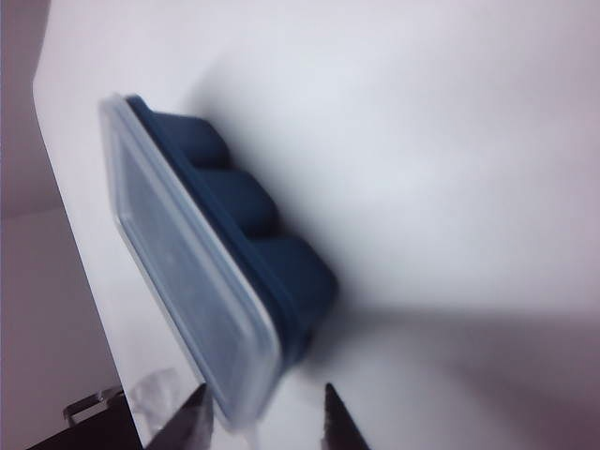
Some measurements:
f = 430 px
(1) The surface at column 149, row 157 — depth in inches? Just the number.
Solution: 5.5
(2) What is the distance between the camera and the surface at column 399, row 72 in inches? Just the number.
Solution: 4.3
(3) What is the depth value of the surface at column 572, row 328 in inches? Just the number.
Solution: 3.6
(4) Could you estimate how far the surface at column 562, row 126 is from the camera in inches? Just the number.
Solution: 3.3
